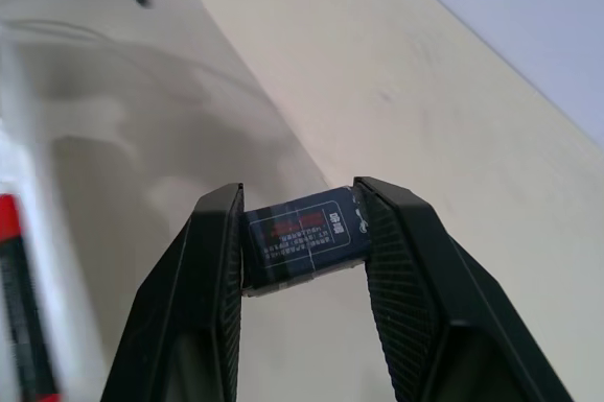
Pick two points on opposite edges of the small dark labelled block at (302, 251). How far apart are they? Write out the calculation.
Physical span ~ 1.7 cm
Endpoints: (290, 202), (310, 279)
Apparent span = sqrt((310 - 290)**2 + (279 - 202)**2) = 80 px
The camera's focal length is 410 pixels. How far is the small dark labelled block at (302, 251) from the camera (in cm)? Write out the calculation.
Depth = focal length * physical span / apparent span = 410 * 1.7 / 80 = 8.7 cm
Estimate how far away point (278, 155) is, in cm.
37.4
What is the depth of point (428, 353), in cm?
6.1
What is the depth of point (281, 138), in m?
0.388
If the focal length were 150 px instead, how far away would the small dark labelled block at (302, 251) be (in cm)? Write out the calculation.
Depth = focal length * physical span / apparent span = 150 * 1.7 / 80 = 3.2 cm
